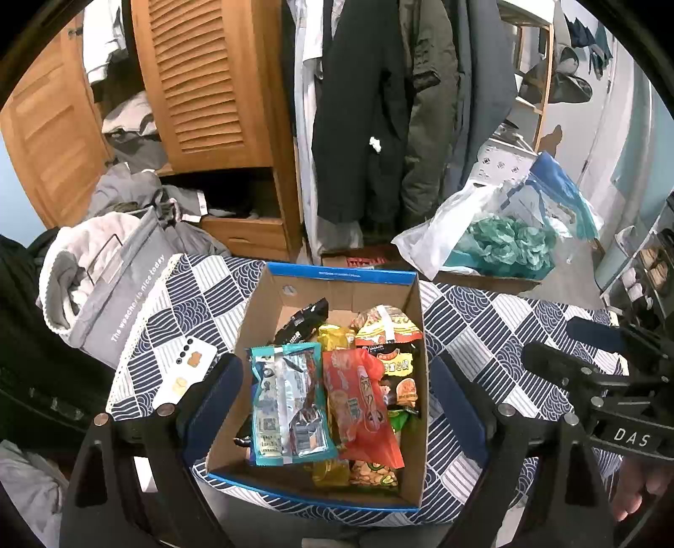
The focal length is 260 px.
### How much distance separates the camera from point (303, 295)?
42.2cm

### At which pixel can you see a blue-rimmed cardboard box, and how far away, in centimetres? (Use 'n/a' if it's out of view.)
(337, 274), 36.7cm

